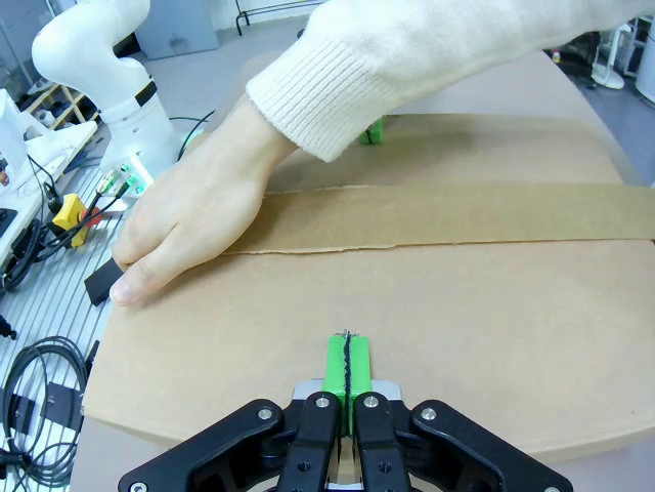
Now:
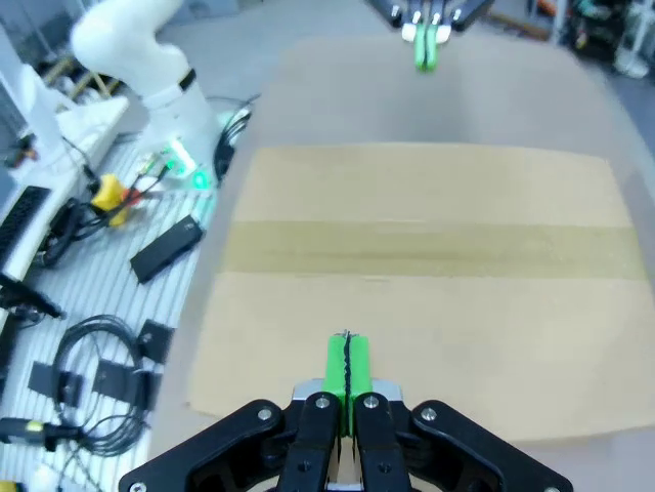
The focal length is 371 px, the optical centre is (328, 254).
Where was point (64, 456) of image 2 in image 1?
[14, 484]
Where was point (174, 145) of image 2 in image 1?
[133, 160]
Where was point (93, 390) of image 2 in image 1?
[42, 415]
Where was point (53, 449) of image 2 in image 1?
[4, 476]
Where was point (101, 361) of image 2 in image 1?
[51, 385]
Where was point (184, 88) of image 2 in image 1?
[144, 102]
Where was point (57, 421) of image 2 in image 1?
[7, 447]
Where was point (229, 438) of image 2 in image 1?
on the gripper
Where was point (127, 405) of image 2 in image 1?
[73, 432]
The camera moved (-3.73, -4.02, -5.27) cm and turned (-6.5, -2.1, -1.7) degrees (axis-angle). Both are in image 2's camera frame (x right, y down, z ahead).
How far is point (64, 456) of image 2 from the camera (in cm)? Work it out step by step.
Match in image 1: (14, 484)
Lens distortion: too large to triangulate
Depth by eye ≈ 44.2 cm
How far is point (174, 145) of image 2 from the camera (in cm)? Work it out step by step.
Match in image 1: (133, 160)
Lens distortion: too large to triangulate
Depth by eye ≈ 63.8 cm
